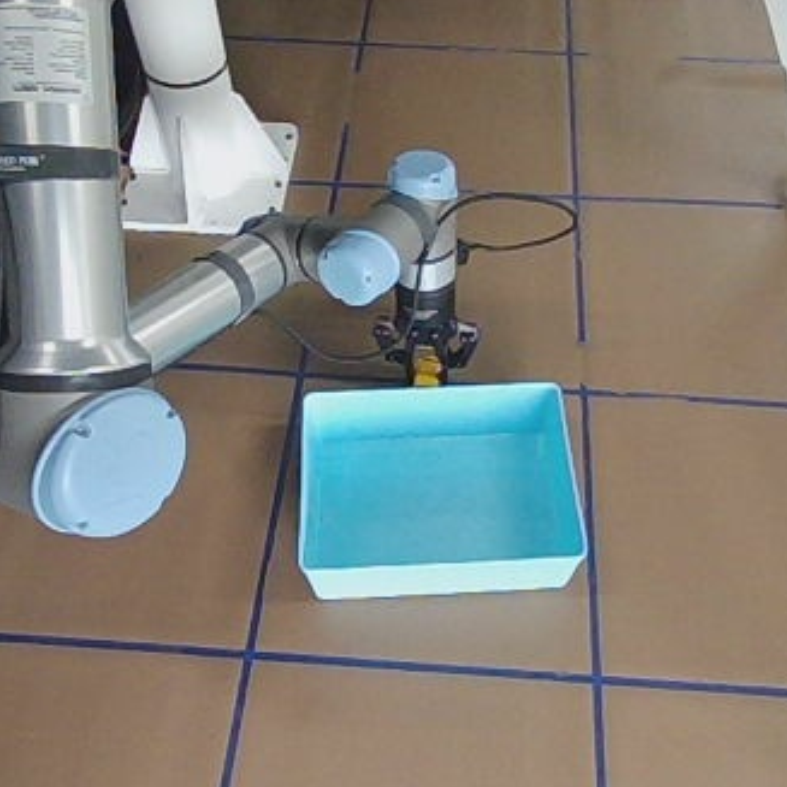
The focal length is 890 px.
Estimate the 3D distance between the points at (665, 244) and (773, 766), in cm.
78.5
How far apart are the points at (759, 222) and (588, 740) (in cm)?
88.7
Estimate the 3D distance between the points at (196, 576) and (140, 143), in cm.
74.3
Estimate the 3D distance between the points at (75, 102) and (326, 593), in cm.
62.9
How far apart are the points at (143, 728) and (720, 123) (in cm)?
134.2
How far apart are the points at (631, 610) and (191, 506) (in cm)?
55.9
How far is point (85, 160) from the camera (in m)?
0.620
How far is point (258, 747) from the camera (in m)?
0.966
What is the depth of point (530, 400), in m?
1.146
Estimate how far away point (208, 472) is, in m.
1.162
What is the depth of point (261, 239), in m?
0.959
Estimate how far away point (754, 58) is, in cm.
168.9
